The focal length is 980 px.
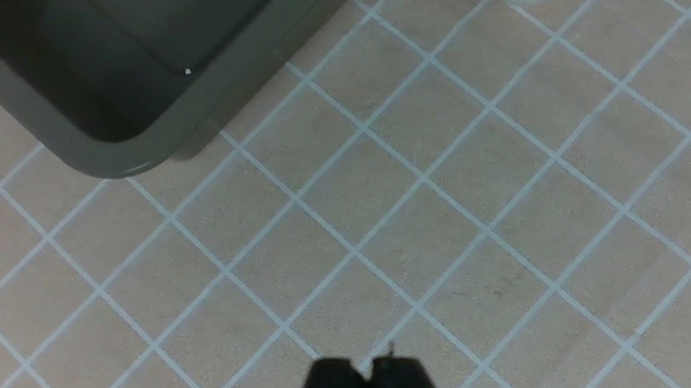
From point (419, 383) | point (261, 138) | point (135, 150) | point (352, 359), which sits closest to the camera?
point (419, 383)

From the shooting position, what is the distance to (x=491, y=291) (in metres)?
0.44

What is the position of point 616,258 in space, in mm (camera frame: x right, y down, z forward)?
(120, 29, 437)

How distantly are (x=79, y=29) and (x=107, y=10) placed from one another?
0.02m

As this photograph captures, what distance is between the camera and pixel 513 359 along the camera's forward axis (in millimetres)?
430

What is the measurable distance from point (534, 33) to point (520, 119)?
1.78 inches

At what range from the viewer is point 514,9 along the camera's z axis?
482 millimetres

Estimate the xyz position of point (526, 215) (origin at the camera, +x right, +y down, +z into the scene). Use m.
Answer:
(0.083, 0.010, 0.449)

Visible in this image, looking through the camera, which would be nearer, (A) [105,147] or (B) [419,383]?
(B) [419,383]

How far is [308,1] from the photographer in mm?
398

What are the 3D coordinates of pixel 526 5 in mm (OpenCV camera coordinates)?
(89, -92, 481)

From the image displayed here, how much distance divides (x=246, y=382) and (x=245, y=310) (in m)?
0.03

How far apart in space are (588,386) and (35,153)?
0.29 metres

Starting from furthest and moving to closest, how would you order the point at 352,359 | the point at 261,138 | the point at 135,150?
the point at 261,138 → the point at 352,359 → the point at 135,150

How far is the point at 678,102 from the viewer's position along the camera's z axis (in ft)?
1.49

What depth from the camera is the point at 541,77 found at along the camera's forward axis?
0.47 m

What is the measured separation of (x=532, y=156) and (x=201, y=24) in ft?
0.59

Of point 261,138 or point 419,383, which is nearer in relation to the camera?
point 419,383

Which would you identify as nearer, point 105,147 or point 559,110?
point 105,147

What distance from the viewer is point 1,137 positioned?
50.2 centimetres

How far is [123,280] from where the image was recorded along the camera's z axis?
468mm

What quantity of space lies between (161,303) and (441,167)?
0.480 ft

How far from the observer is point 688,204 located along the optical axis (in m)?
0.44
